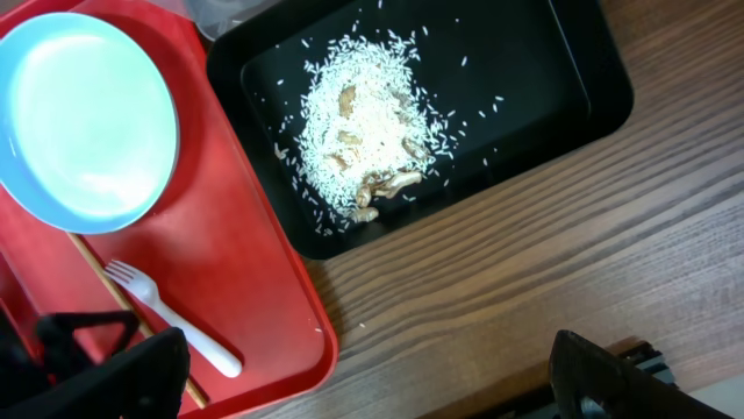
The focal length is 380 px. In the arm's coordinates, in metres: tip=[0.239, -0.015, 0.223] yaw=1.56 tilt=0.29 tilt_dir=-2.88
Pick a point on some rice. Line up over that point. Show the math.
Rice: at (362, 128)
Going straight down, the gripper lands at: (391, 210)
Gap right in the image ~ -0.026 m
Gap up in the image ~ 0.069 m
Image right, in the arm's axes = (cos(yaw), sin(yaw)) = (cos(1.56), sin(1.56)) = (0.011, 1.000)
Image up, in the arm's axes = (-sin(yaw), cos(yaw)) = (-1.000, 0.011)
Move = gap right * image right + gap up * image up = -0.026 * (0.011, 1.000) + 0.069 * (-1.000, 0.011) = (-0.069, -0.025) m
Goal = tip + move = (0.239, -0.015) + (-0.069, -0.025) = (0.170, -0.040) m
Length of the move = sqrt((-0.069)**2 + (-0.025)**2) = 0.073 m
Already lined up (within 0.02 m)? 0.073 >= 0.02, so no
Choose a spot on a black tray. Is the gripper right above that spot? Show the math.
Black tray: at (558, 70)
Going straight down, the gripper lands at: (391, 210)
Gap right in the image ~ 0.128 m
Gap up in the image ~ 0.113 m
Image right, in the arm's axes = (cos(yaw), sin(yaw)) = (cos(1.56), sin(1.56)) = (0.011, 1.000)
Image up, in the arm's axes = (-sin(yaw), cos(yaw)) = (-1.000, 0.011)
Move = gap right * image right + gap up * image up = 0.128 * (0.011, 1.000) + 0.113 * (-1.000, 0.011) = (-0.112, 0.129) m
Goal = tip + move = (0.239, -0.015) + (-0.112, 0.129) = (0.127, 0.114) m
Length of the move = sqrt((-0.112)**2 + 0.129**2) = 0.171 m
Lined up (within 0.02 m)? 0.171 >= 0.02, so no
